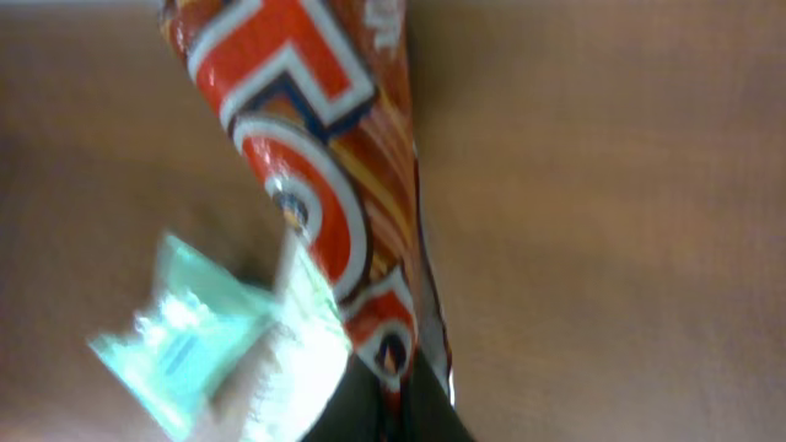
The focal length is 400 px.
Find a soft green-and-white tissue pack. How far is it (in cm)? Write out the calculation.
Position in the image: (211, 313)
Opposite edges: (132, 392), (226, 271)
Span in pixels = sqrt((226 - 132)^2 + (392 - 271)^2) = 153 px
Physical span: about 10.1 cm
Depth = focal length * physical span / span in pixels = 400 * 10.1 / 153 = 26.4 cm
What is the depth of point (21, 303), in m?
0.407
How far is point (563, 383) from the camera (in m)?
0.212
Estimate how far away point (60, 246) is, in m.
0.392
